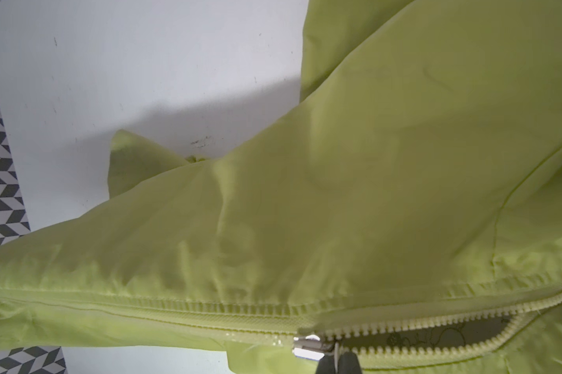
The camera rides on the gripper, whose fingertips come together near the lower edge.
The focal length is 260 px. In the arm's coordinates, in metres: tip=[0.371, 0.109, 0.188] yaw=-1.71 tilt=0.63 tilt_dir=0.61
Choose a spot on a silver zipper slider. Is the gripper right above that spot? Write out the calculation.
Silver zipper slider: pixel (306, 346)
Going straight down, the gripper lands at: (347, 330)
Error right in the image ≈ -0.016 m
Error up in the image ≈ -0.006 m
Image right, in the arm's axes = (cos(yaw), sin(yaw)) = (cos(-1.71), sin(-1.71)) = (-0.139, -0.990)
Image up, in the arm's axes = (-sin(yaw), cos(yaw)) = (0.990, -0.139)
Move = error right * image right + error up * image up = -0.016 * (-0.139, -0.990) + (-0.006) * (0.990, -0.139) = (-0.004, 0.017) m
New position = tip + move = (0.371, 0.109) + (-0.004, 0.017) = (0.367, 0.126) m
Distance to move = sqrt((-0.004)^2 + 0.017^2) = 0.017 m
Lined up (within 0.02 m)? 0.017 < 0.02, so yes
